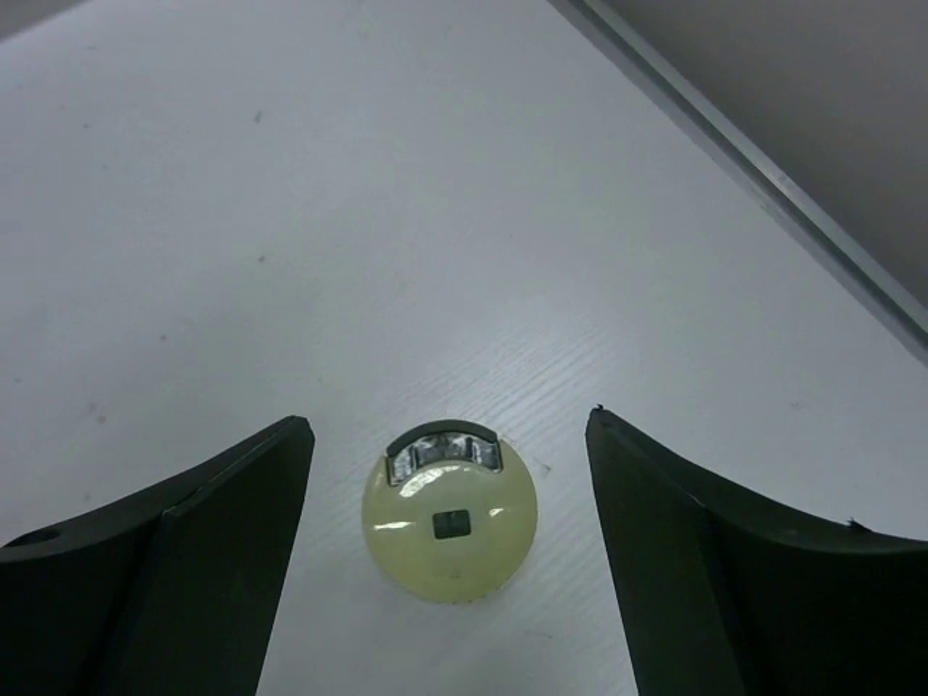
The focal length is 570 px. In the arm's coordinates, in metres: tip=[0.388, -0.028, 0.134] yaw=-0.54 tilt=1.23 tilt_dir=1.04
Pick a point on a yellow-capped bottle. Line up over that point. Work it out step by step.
Yellow-capped bottle: pixel (450, 527)
Spot straight below the gripper: (449, 433)
Offset right in the image ≈ 0.000 m
Offset up in the image ≈ -0.026 m
Image right, in the arm's axes = (cos(yaw), sin(yaw)) = (cos(-0.54), sin(-0.54)) = (0.858, -0.514)
Image up, in the arm's axes = (-sin(yaw), cos(yaw)) = (0.514, 0.858)
Move = offset right × image right + offset up × image up = 0.000 × (0.858, -0.514) + (-0.026) × (0.514, 0.858) = (-0.013, -0.022) m
Target = tip + move = (0.388, -0.028) + (-0.013, -0.022) = (0.375, -0.050) m
Length of the move = √((-0.013)² + (-0.022)²) = 0.026 m
Lined up already (within 0.02 m)? 0.026 ≥ 0.02, so no
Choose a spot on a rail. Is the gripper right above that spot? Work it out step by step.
Rail: pixel (754, 174)
Spot straight below the gripper: (449, 433)
Offset right in the image ≈ 0.163 m
Offset up in the image ≈ 0.168 m
Image right, in the arm's axes = (cos(yaw), sin(yaw)) = (cos(-0.54), sin(-0.54)) = (0.858, -0.514)
Image up, in the arm's axes = (-sin(yaw), cos(yaw)) = (0.514, 0.858)
Move = offset right × image right + offset up × image up = 0.163 × (0.858, -0.514) + 0.168 × (0.514, 0.858) = (0.226, 0.060) m
Target = tip + move = (0.388, -0.028) + (0.226, 0.060) = (0.614, 0.032) m
Length of the move = √(0.226² + 0.060²) = 0.234 m
Lined up (within 0.02 m)? 0.234 ≥ 0.02, so no
